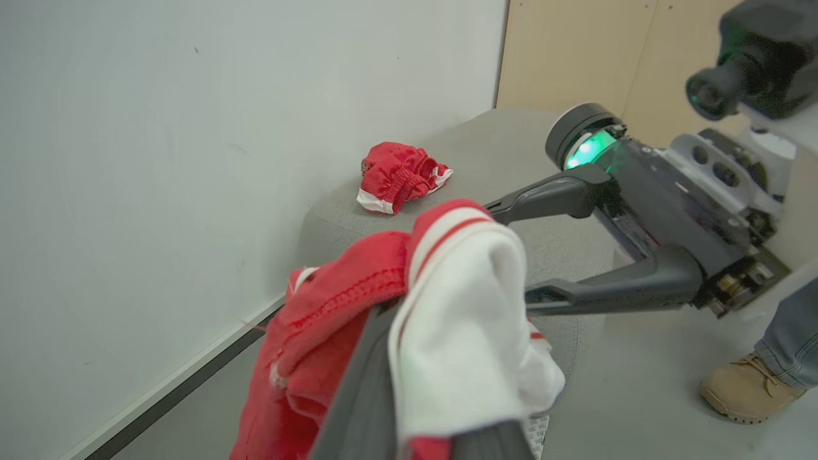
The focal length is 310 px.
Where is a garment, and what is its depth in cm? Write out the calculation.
Location: (401, 173)
Opposite edges: (362, 174), (443, 185)
Span in the image = sqrt((443 - 362)**2 + (185 - 174)**2) = 82 px
Actual span ~ 15.6 cm
Distance from the camera = focal length * actual span / span in the image = 310 * 15.6 / 82 = 59.0 cm
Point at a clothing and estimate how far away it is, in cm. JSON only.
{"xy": [478, 377], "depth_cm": 6.5}
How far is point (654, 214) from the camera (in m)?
0.13
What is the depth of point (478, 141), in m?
0.81
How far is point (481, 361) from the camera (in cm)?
6.7
